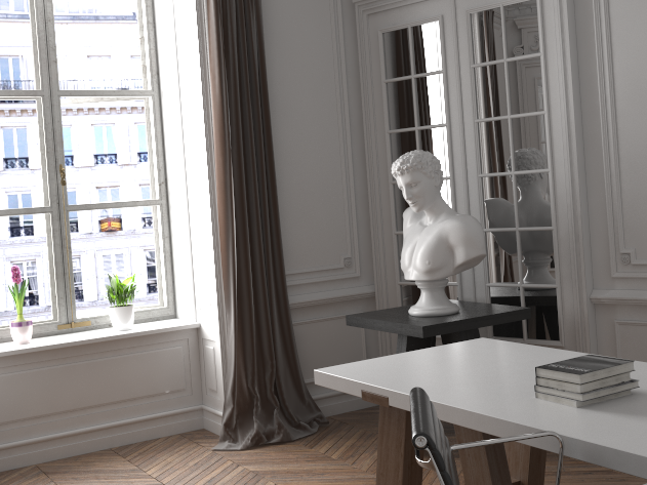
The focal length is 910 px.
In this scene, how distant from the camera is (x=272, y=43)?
19.1ft

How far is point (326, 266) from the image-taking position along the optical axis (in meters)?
6.02

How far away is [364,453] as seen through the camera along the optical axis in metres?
5.11

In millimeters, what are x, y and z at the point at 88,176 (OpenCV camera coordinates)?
(-2243, -631, 8742)

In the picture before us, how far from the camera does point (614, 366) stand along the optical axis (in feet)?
9.38

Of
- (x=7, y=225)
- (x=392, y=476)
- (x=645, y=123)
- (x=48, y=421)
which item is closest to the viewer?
(x=392, y=476)

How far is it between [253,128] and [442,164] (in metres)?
1.20

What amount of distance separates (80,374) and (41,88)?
180 centimetres

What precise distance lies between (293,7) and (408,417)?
3.40m

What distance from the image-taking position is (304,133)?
5.93 m

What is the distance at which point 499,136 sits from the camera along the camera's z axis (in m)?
5.35

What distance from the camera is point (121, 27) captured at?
8.80 m

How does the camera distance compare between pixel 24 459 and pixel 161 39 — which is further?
pixel 161 39

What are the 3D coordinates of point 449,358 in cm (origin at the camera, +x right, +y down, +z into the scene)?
(52, 48, 374)

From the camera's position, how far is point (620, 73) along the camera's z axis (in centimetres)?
484

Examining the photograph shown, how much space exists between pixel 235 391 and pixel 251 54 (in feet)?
6.75

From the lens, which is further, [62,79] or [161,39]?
[62,79]

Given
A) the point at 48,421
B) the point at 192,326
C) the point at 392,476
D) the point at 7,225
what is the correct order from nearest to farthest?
the point at 392,476 < the point at 48,421 < the point at 192,326 < the point at 7,225

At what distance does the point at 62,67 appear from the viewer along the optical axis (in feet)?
28.3

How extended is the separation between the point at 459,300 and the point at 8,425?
275 cm

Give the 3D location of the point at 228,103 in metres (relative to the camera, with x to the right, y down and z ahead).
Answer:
(-0.58, -0.85, 5.50)

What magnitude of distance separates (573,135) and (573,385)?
2493 mm

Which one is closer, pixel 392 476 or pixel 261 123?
pixel 392 476
